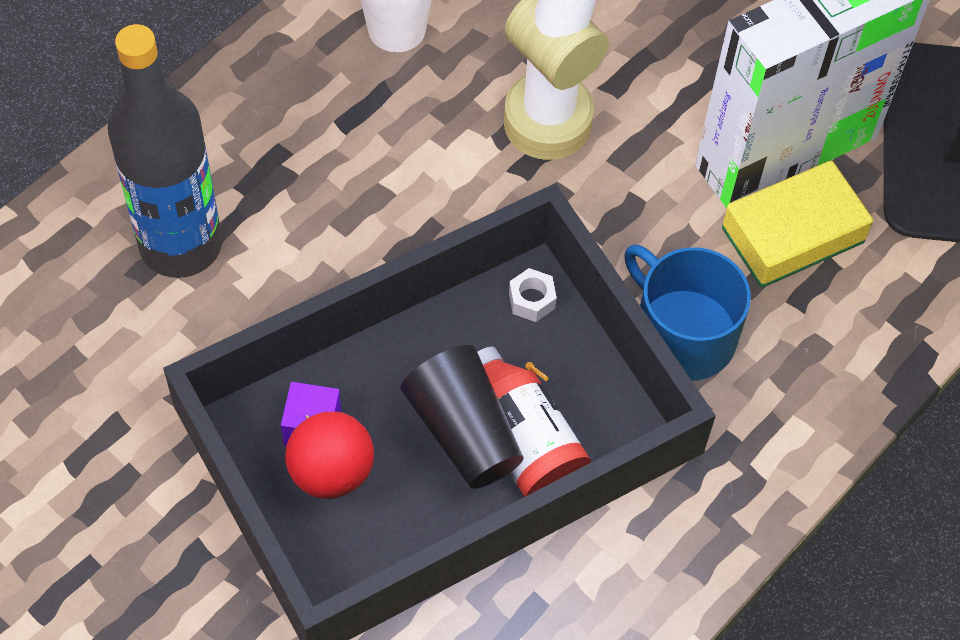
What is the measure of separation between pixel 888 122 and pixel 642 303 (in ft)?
1.12

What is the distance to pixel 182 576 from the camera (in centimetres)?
153.7

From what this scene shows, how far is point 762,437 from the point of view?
1612mm

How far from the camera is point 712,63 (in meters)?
1.80

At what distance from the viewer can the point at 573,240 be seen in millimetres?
1623

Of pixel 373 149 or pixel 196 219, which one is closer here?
pixel 196 219

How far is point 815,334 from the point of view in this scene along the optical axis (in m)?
1.66

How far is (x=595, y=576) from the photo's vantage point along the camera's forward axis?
154.7 centimetres

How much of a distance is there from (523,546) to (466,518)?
0.05 meters

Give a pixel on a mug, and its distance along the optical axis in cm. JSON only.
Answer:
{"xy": [693, 304], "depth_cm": 166.8}

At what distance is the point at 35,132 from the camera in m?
2.61

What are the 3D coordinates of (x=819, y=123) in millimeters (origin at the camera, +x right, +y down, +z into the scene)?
(305, -177, 1669)

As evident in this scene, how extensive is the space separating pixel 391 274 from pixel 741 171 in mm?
333

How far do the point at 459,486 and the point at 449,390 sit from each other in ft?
0.37

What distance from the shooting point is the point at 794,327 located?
1.66 m

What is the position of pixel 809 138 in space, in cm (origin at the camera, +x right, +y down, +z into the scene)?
(29.9, -16.5, 168.5)

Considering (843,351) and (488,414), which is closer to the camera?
(488,414)

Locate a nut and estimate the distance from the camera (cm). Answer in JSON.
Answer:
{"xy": [536, 283], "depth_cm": 166.3}

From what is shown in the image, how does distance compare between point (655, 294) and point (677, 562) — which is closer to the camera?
point (677, 562)
